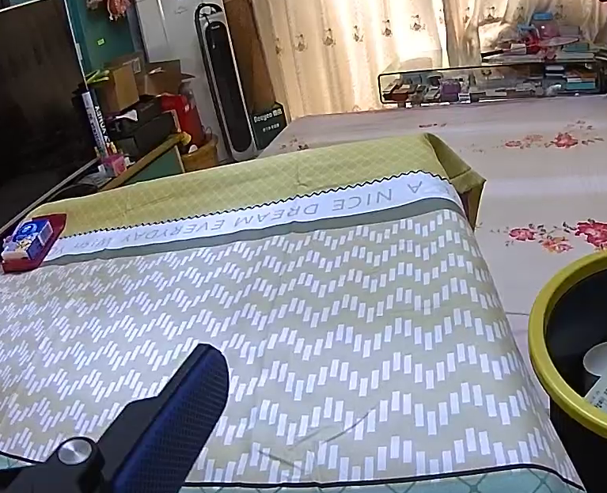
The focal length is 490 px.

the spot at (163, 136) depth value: 243 cm.
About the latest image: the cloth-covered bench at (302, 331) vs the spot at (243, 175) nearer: The cloth-covered bench at (302, 331).
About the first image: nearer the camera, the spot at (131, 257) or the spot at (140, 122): The spot at (131, 257).
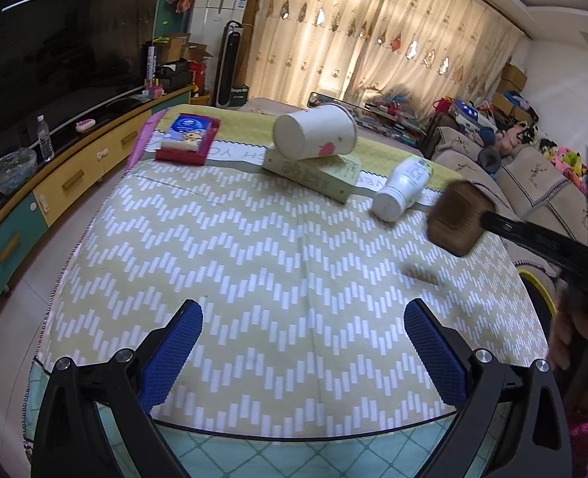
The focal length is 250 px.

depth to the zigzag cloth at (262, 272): 21 cm.
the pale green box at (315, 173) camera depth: 29 cm.
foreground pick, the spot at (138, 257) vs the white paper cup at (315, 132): The spot at (138, 257).
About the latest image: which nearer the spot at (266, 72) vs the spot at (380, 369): The spot at (380, 369).
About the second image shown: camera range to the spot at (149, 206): 23 cm.
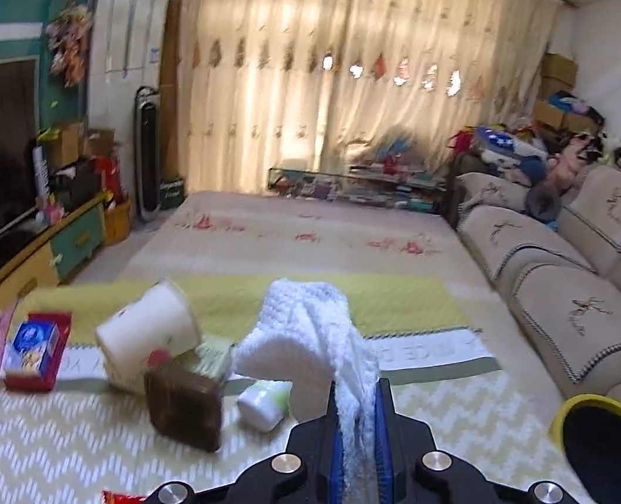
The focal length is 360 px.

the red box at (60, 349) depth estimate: 34 cm.
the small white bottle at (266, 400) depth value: 28 cm.
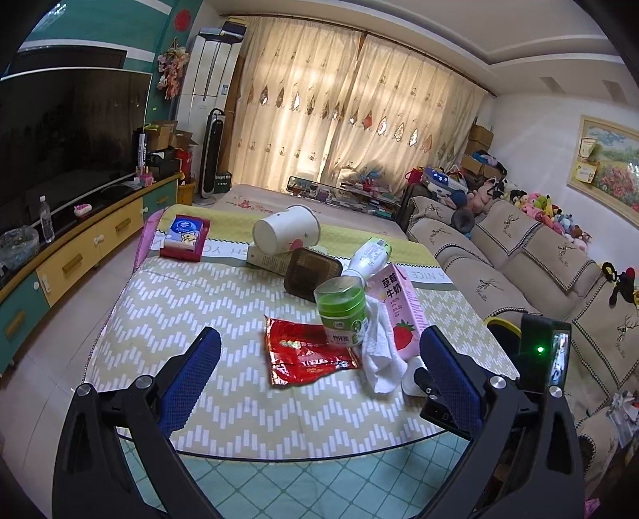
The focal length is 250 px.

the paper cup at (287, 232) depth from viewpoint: 34 cm.
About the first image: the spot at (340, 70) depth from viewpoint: 297 cm.
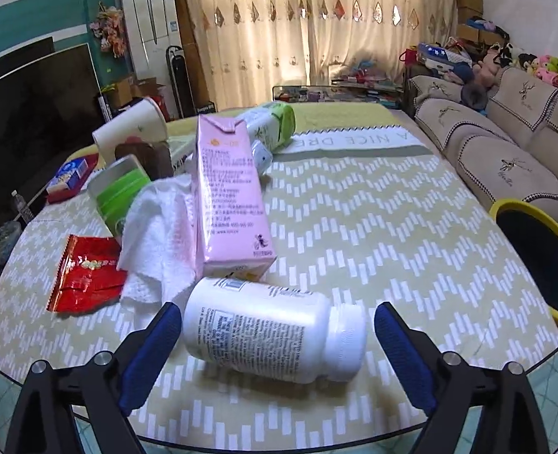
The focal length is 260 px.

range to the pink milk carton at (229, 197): 15 cm.
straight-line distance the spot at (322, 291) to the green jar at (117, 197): 16 cm.
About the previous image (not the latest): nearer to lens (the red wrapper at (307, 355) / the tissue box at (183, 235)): The red wrapper.
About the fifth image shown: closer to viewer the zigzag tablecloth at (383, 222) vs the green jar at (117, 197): The green jar.
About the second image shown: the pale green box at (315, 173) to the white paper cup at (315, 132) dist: 5 cm.
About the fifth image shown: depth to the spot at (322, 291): 16 cm.
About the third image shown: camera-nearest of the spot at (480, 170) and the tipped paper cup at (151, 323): The tipped paper cup at (151, 323).
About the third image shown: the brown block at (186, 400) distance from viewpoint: 25 cm.
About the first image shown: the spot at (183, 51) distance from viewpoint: 268 cm.
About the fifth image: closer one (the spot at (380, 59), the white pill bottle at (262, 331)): The white pill bottle at (262, 331).
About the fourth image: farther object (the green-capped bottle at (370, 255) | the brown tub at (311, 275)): The green-capped bottle.
